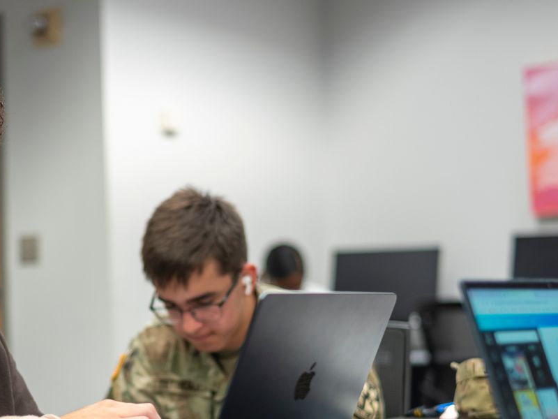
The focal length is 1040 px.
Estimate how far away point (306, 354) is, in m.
1.462
